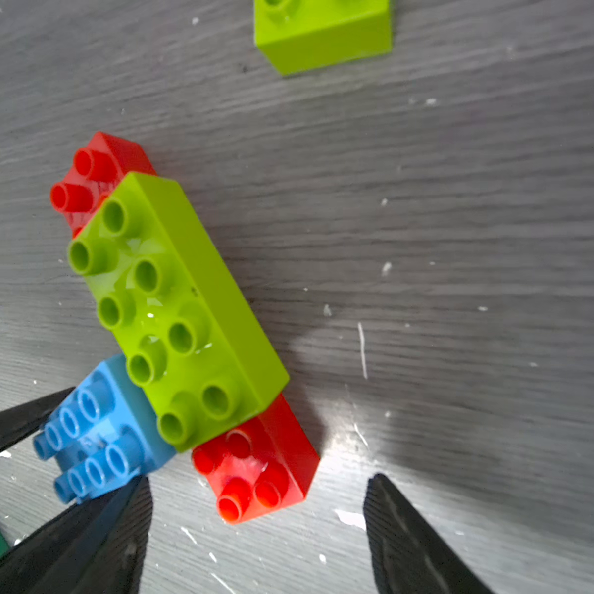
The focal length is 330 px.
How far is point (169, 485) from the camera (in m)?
0.151
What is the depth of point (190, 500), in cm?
14.7
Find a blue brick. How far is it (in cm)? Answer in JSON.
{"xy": [101, 431], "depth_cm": 10.3}
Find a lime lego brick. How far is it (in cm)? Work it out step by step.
Position in the image: (309, 33)
Edges: (255, 37), (391, 37)
Size in pixels = 391 - 255 = 136 px
Actual size ~ 3.3 cm
Distance from the camera = focal length * actual size / size in pixels = 330 * 3.3 / 136 = 8.0 cm
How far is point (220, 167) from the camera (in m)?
0.114
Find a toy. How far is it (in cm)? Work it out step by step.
Position in the image: (204, 364)
Edges: (108, 197), (236, 426)
Size in pixels = sqrt((236 - 108)**2 + (426 - 197)**2) = 262 px
Actual size ~ 6.4 cm
Distance from the camera = focal length * actual size / size in pixels = 330 * 6.4 / 262 = 8.1 cm
